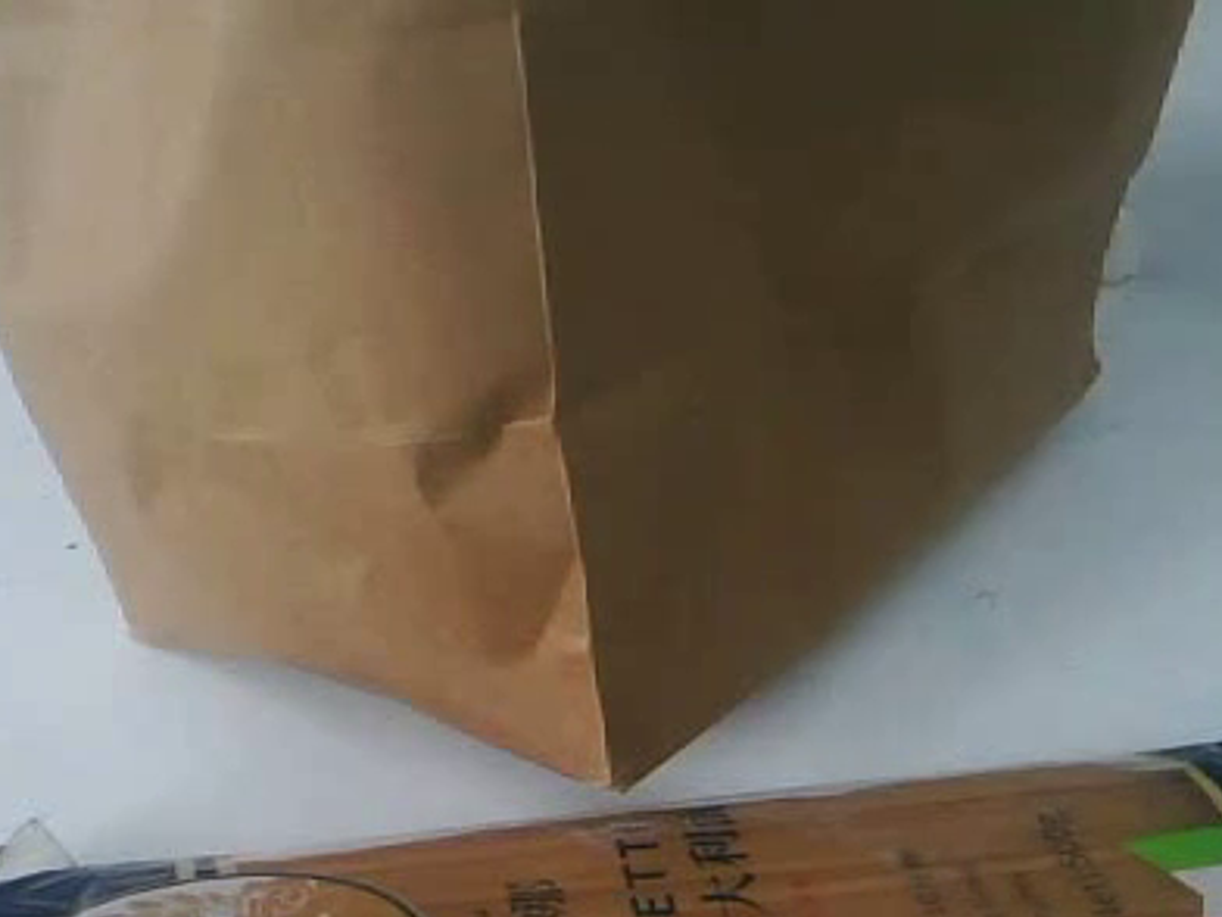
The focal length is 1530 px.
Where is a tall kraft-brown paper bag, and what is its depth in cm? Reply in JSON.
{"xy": [500, 360], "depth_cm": 20.2}
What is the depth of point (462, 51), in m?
0.174
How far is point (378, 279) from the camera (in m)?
0.199
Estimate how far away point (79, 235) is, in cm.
22.6
